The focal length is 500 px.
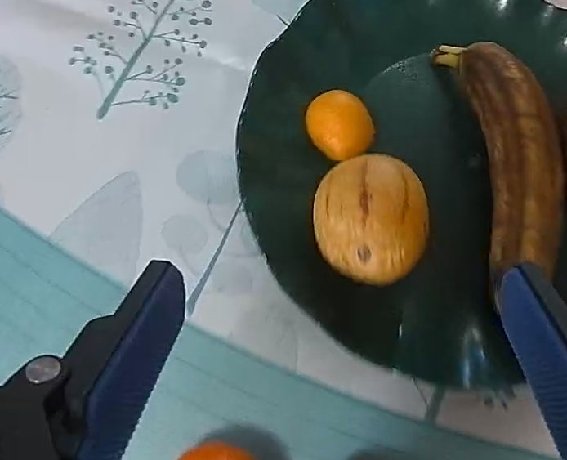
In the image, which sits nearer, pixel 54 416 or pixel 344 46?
pixel 54 416

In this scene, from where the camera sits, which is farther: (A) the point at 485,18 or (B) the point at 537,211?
(A) the point at 485,18

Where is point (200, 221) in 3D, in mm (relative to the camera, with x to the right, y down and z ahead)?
(-42, -4, 256)

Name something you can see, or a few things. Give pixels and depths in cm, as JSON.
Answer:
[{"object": "tabletop", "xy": [14, 92], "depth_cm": 28.0}, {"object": "green plate", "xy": [422, 11], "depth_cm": 27.0}]

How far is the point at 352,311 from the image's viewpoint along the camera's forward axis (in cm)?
22.3

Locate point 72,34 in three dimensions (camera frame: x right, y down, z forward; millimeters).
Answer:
(-141, -120, 290)

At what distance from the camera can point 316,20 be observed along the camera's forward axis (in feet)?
0.852

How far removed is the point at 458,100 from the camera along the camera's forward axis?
10.33 inches

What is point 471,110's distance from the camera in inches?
10.24

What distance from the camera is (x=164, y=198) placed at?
0.260 metres

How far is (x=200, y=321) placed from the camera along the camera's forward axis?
243 millimetres

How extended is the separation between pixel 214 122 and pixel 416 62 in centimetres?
12.1

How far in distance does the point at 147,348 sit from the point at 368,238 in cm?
12.0

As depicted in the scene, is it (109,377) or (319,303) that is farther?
(319,303)

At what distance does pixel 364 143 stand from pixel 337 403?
0.127m

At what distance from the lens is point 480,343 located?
21.9 centimetres

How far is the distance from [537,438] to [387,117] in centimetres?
19.1

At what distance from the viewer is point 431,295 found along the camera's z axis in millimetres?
235
